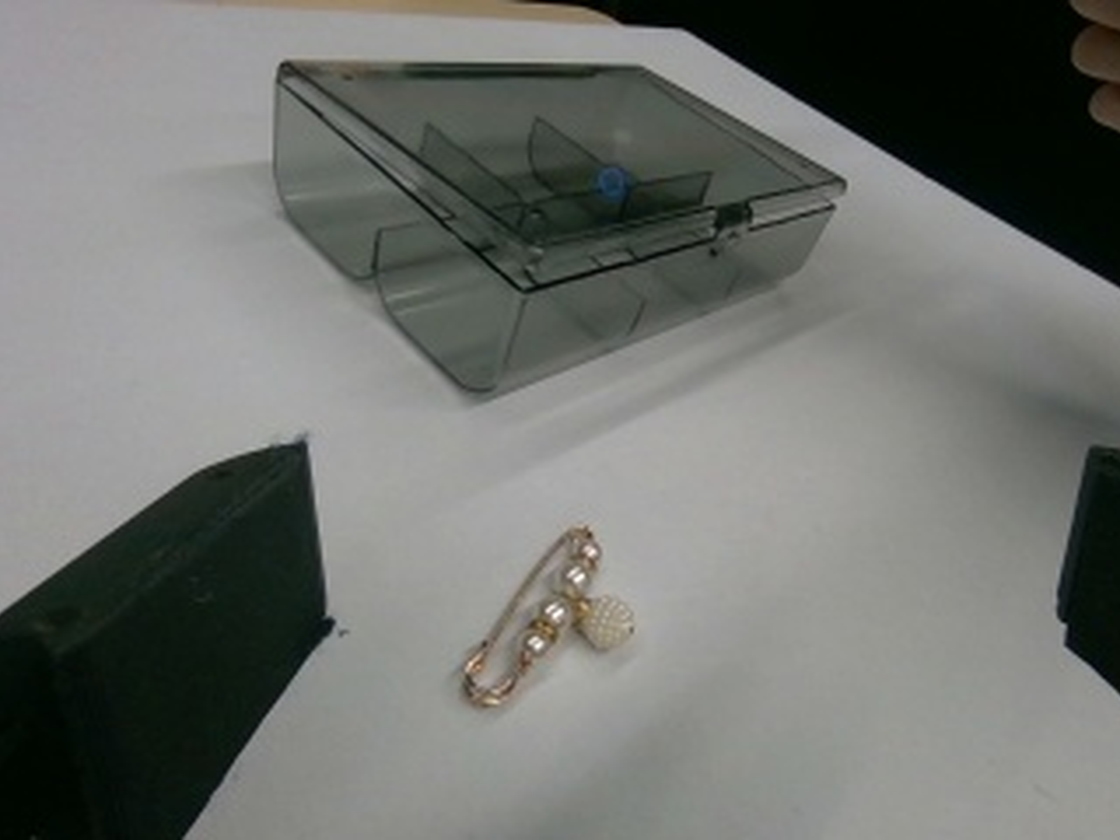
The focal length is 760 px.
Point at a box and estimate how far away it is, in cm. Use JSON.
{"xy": [544, 236], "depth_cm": 20.9}
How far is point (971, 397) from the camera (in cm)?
33.5
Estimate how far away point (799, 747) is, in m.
0.18
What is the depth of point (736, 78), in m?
0.58
